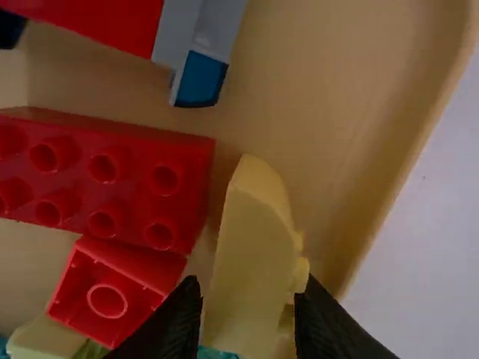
<question>To get my fingers lined up with the smaller red brick at pixel (113, 295), which way and how far do I move sideways? Tell me briefly.</question>
<answer>Should be 4.3 centimeters left.</answer>
<question>What is the pale yellow block's position relative to the fingertips, in the tool frame? Tell me briefly.</question>
<answer>0.2 centimeters right, 2.5 centimeters up and 1.3 centimeters back in the hand's frame.</answer>
<question>how far should the hand go to the side and up or down to be in front of the red studded brick at pixel (105, 179)
Tell me briefly.</question>
<answer>The offset is 3.8 centimeters left and 3.9 centimeters up.</answer>
